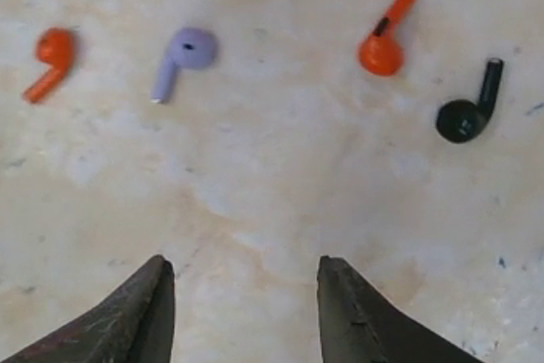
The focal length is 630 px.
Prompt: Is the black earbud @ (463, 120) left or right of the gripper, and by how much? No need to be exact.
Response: 7 cm to the right

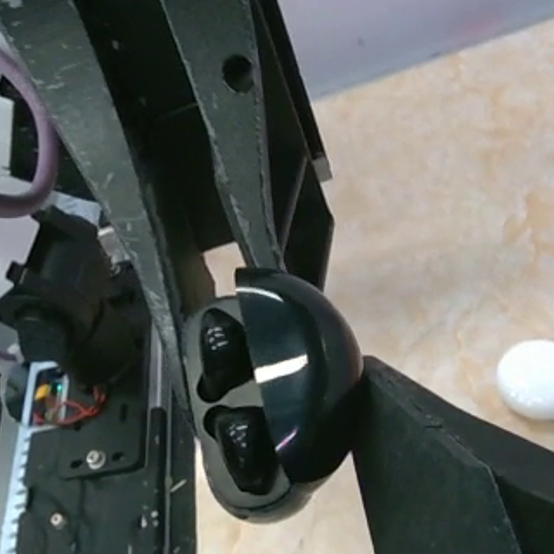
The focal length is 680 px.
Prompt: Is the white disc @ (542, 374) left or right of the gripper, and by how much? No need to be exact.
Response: 21 cm to the right

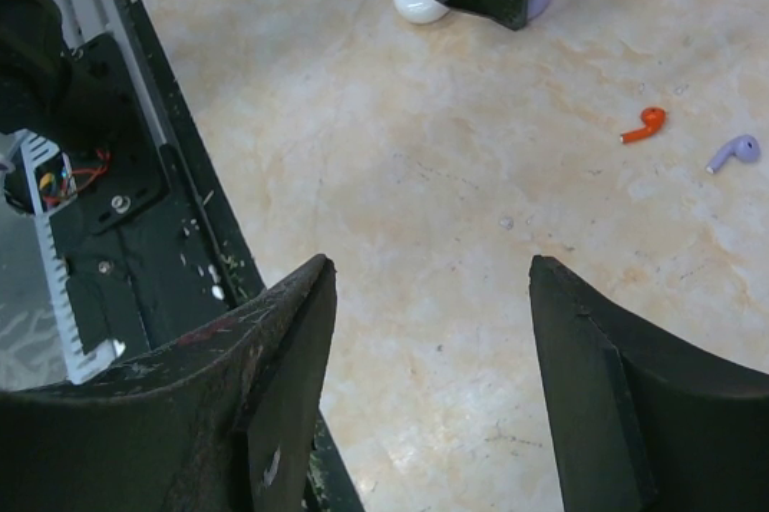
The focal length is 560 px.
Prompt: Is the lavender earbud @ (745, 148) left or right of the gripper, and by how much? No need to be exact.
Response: 18 cm to the right

